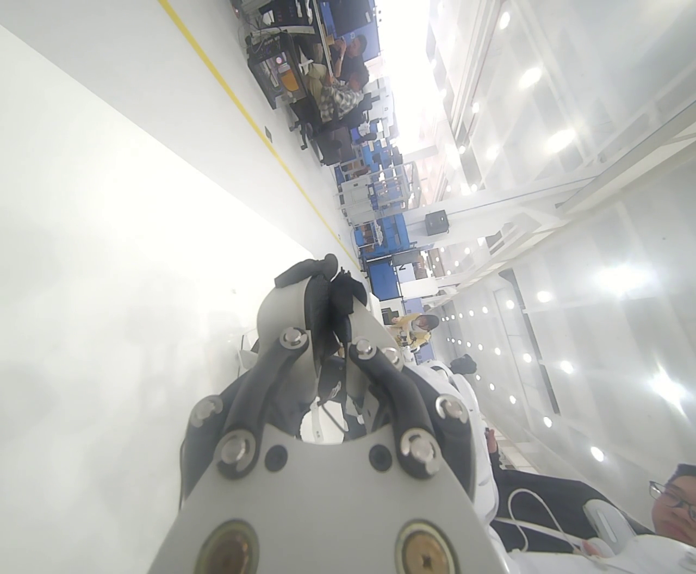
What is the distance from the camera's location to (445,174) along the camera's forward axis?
6.75 meters

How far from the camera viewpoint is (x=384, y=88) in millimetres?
3793

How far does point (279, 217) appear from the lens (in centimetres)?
229.7

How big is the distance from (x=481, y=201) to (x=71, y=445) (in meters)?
7.13

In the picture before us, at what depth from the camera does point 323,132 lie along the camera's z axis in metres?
3.90

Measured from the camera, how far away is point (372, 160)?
5823mm

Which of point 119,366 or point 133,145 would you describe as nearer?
point 119,366

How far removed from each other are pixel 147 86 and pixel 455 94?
763.8 cm

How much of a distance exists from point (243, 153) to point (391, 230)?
4661mm

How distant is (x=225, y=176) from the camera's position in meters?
1.59

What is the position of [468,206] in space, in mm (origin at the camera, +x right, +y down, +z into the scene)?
(3259, -1907, 5877)

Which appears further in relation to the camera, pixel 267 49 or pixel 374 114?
pixel 374 114

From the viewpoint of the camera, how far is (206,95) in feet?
5.14

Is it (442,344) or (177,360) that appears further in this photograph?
(442,344)

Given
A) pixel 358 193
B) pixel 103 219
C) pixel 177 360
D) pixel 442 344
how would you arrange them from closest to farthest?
pixel 103 219 → pixel 177 360 → pixel 358 193 → pixel 442 344

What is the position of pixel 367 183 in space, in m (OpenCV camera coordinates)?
(0.780, -2.384, 5.686)

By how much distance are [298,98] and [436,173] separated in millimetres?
5294

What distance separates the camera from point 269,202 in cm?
217.0

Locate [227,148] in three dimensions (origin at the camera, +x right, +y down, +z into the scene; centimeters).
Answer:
(-74.6, -95.6, 168.7)

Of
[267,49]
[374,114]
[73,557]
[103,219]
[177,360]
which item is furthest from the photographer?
[374,114]

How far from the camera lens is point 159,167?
0.31 m

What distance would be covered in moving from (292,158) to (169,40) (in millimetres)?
1689

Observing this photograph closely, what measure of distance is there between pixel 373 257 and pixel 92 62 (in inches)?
222.16
